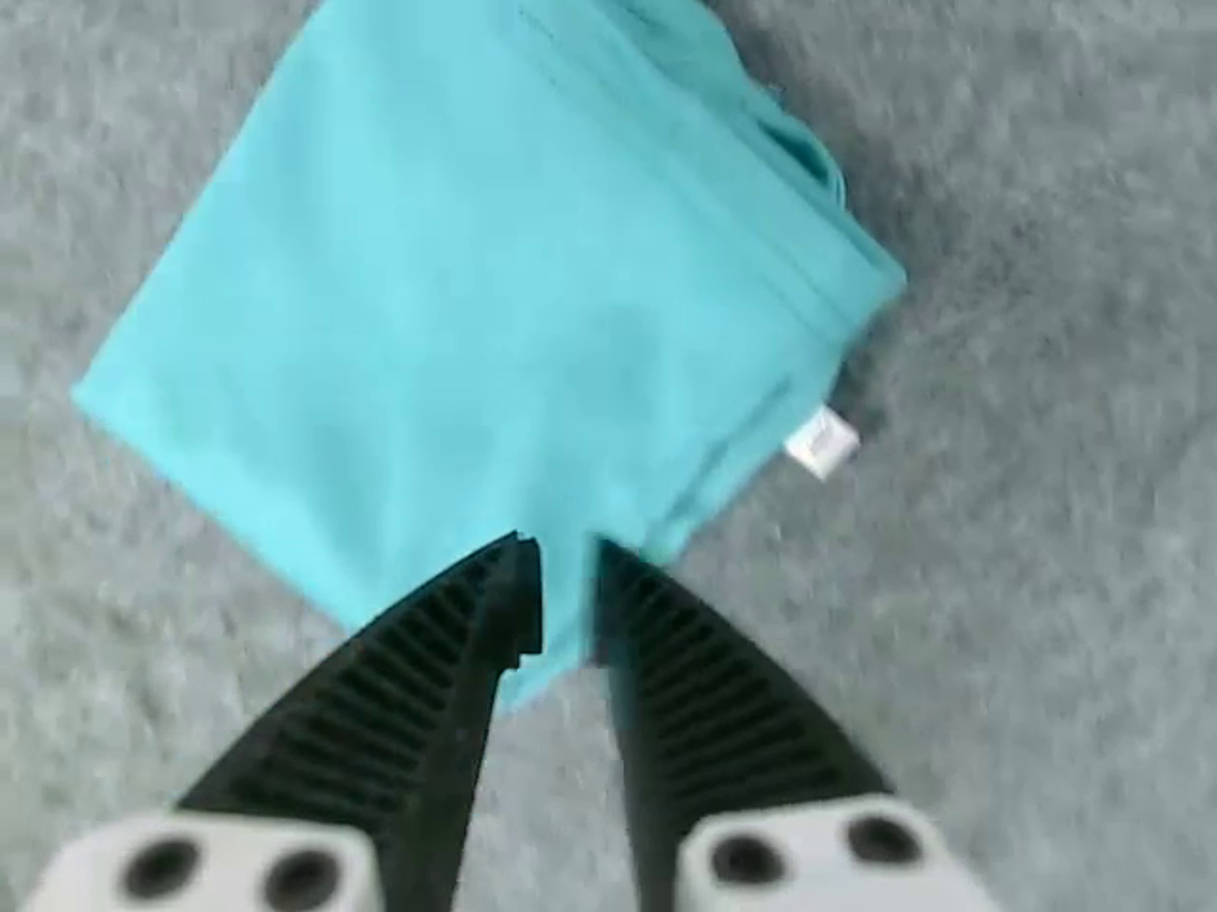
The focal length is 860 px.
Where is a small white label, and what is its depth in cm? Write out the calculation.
Location: (822, 443)
Endpoints: (802, 464), (845, 421)
Size in pixels = sqrt((845 - 802)^2 + (464 - 421)^2) = 61 px
Physical size ≈ 1.4 cm
Depth = focal length * physical size / size in pixels = 860 * 1.4 / 61 = 19.7 cm
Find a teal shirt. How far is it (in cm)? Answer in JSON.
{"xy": [478, 323], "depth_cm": 20.1}
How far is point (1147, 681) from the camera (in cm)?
21.9
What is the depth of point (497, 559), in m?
0.129
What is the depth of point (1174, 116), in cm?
19.5
